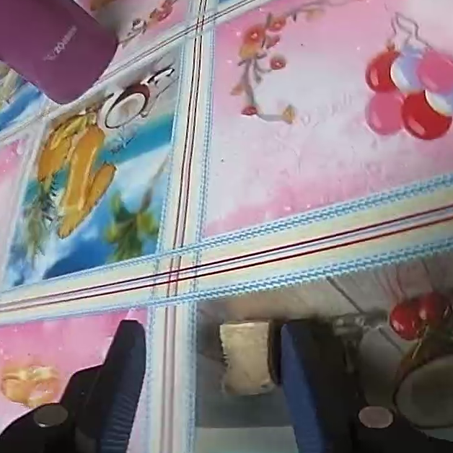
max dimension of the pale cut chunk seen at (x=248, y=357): 0.8in.
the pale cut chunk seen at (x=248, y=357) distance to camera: 4.5in.
